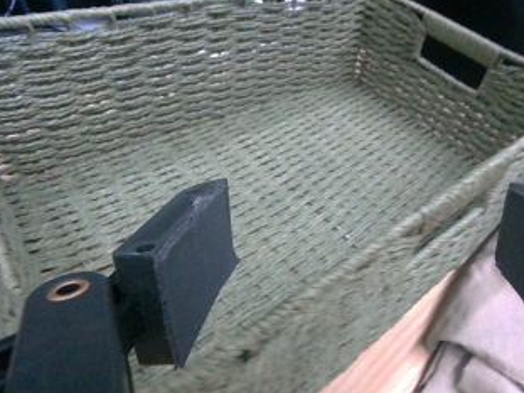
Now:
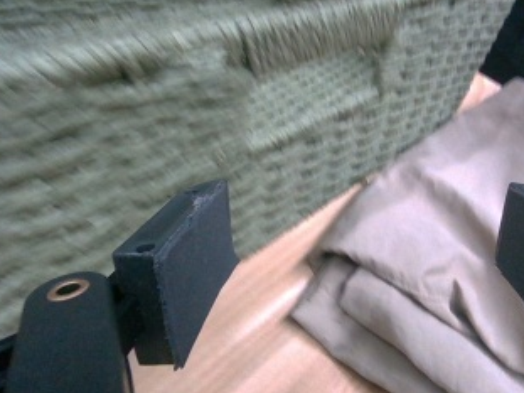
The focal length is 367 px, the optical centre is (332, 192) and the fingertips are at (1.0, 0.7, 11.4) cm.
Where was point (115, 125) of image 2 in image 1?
[347, 291]
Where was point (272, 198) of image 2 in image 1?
[402, 297]
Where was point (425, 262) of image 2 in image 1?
out of view
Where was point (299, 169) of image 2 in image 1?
[422, 274]
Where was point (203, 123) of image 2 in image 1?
[387, 271]
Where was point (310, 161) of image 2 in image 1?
[430, 267]
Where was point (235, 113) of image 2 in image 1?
[403, 258]
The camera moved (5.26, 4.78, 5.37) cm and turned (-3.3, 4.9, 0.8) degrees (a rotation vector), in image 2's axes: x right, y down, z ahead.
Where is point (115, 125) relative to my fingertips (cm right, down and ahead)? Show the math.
Same point in image 1: (347, 291)
Lens distortion: small
With the camera's turn undone = (347, 291) rotated by (3.3, -4.9, -0.8) degrees = (317, 269)
Shift in x = 317 - 115 = 202 px
Pixels from centre = 317 - 332 = -15 px
Depth = (focal length · move right - pixels from centre · move ahead) / shift = (367 · 5.26 - (-15) · 5.37) / 202 = (1930.42 - (-80.55)) / 202 = 2010.97 / 202 = 10.0 cm
Right of the camera = (x - centre x) · depth / focal length = (115 - 332) · 10.0 / 367 = -5.9 cm
Down from the camera = (y - centre y) · depth / focal length = (125 - 192) · 10.0 / 367 = -1.8 cm
From the fingertips = (right, down, depth) - fingertips = (-5.9, -1.8, 10.0) - (1.0, 0.7, 11.4) = (-6.9, -2.5, -1.4) cm
Between the fingers? no
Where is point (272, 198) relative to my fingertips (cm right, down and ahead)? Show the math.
Same point in image 1: (402, 297)
Lens distortion: small
With the camera's turn undone = (402, 297) rotated by (3.3, -4.9, -0.8) degrees = (370, 273)
Shift in x = 370 - 272 = 98 px
Pixels from centre = 370 - 332 = 38 px
Depth = (focal length · move right - pixels from centre · move ahead) / shift = (367 · 5.26 - 38 · 5.37) / 98 = (1930.42 - 204.06) / 98 = 1726.36 / 98 = 17.6 cm
Right of the camera = (x - centre x) · depth / focal length = (272 - 332) · 17.6 / 367 = -2.9 cm
Down from the camera = (y - centre y) · depth / focal length = (198 - 192) · 17.6 / 367 = 0.3 cm
From the fingertips = (right, down, depth) - fingertips = (-2.9, 0.3, 17.6) - (1.0, 0.7, 11.4) = (-3.9, -0.4, 6.2) cm
Between the fingers? no
